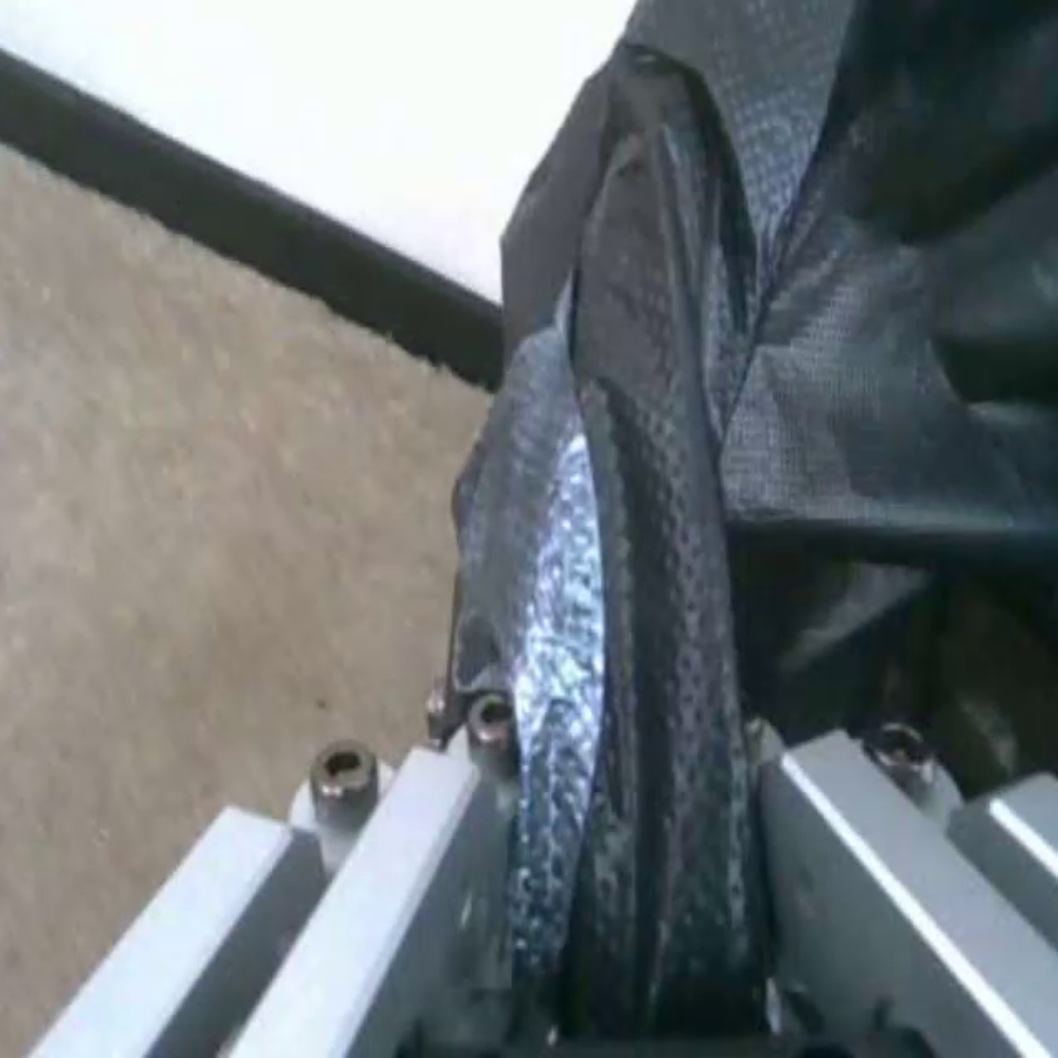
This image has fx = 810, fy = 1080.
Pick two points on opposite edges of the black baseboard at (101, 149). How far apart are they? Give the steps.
True span ≈ 5.1 cm
Edge pixels: (84, 185), (120, 113)
Span in pixels = √((120 - 84)² + (185 - 113)²) = 80 px
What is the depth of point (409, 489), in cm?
52.1
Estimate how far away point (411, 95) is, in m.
0.45
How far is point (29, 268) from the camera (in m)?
0.48
